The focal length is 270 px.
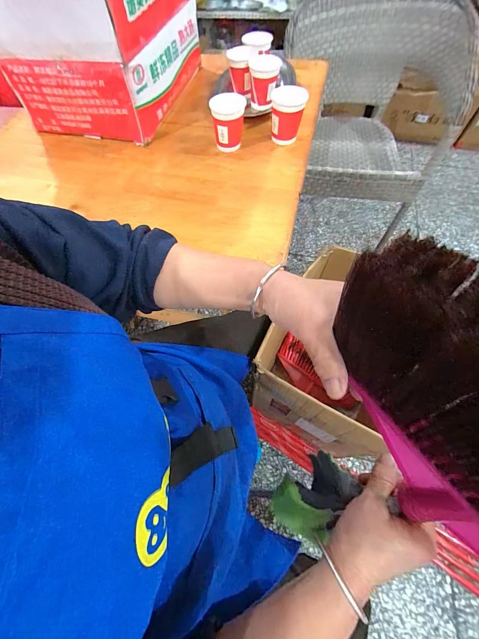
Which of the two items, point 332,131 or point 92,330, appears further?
point 332,131

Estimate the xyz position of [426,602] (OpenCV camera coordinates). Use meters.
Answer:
(0.478, 0.731, 0.755)

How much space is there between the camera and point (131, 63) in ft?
1.572

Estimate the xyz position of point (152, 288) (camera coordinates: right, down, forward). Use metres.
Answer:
(-0.102, -0.036, 0.306)

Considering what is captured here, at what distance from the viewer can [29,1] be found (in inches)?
16.28

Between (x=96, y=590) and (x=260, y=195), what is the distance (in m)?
0.546

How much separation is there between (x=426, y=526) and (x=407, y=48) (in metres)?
1.276

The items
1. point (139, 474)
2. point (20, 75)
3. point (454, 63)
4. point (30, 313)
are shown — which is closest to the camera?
point (30, 313)

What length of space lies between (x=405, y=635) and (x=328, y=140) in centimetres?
149.3

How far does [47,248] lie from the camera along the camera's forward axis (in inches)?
8.39

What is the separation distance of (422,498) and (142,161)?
0.694m

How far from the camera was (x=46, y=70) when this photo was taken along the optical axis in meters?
0.496

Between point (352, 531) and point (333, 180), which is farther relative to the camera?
point (333, 180)

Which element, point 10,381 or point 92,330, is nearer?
point 10,381

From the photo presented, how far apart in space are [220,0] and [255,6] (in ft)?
0.674

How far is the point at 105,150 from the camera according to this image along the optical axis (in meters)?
0.591

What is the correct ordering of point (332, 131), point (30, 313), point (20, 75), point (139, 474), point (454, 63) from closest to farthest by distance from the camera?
point (30, 313) → point (139, 474) → point (20, 75) → point (454, 63) → point (332, 131)

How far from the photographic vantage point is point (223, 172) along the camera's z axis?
0.553 meters

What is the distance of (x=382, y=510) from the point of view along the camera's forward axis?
256 mm

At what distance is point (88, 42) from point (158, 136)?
0.624ft

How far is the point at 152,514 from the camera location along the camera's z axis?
7.33 inches

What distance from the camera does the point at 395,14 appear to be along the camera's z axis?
2.729ft

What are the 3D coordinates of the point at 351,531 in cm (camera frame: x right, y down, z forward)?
(9.8, 18.9, 25.6)
